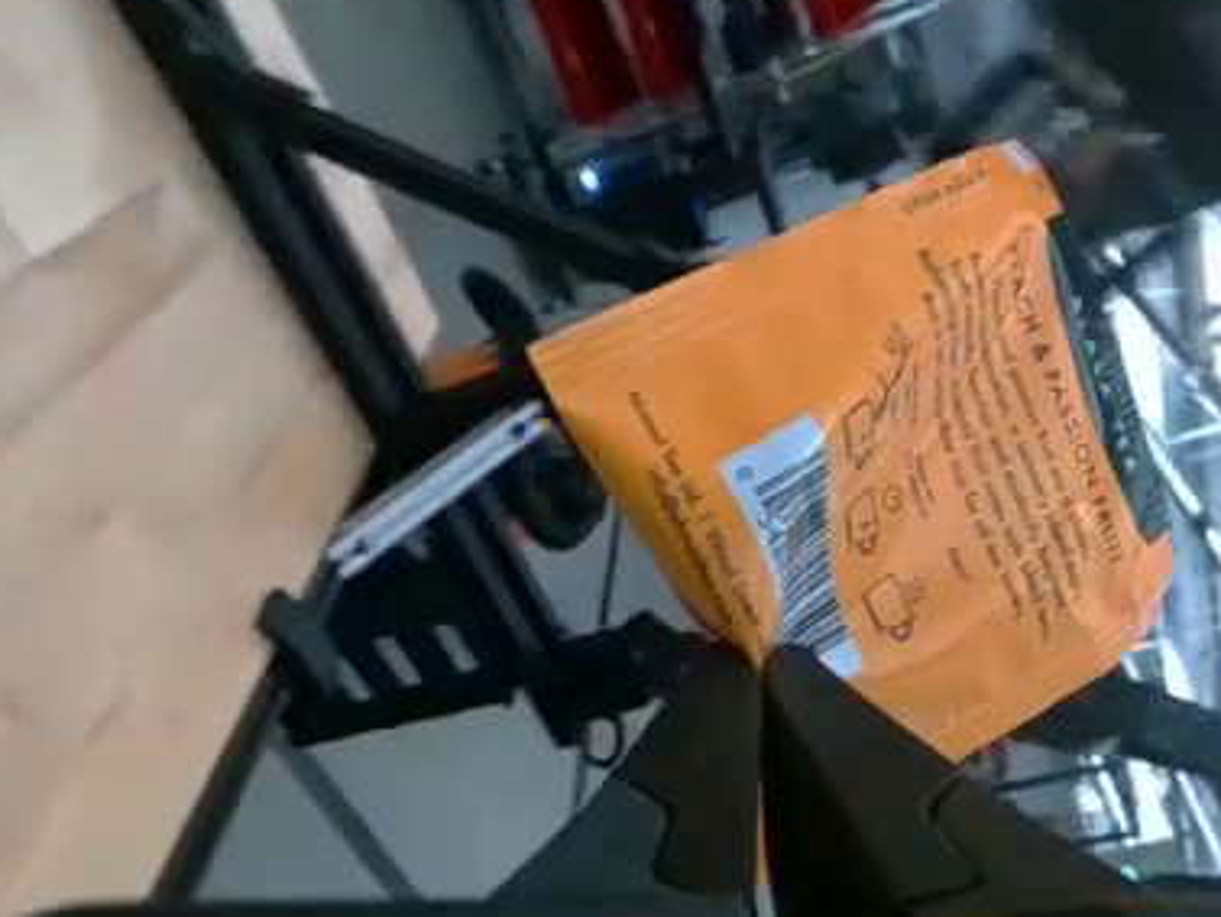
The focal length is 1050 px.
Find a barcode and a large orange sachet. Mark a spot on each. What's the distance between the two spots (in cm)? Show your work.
Barcode: at (772, 474), depth ~ 10.8 cm
Large orange sachet: at (843, 426), depth ~ 11.2 cm
Gap across the image ~ 1.0 cm
Depth gap = 11.2 - 10.8 = 0.4 cm
Straight-line distance = sqrt(gap across the image**2 + depth gap**2) = sqrt(1.0**2 + 0.4**2) = 1.1 cm
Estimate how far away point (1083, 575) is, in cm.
12.6
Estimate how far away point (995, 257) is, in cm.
12.0
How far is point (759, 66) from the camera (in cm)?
412.8
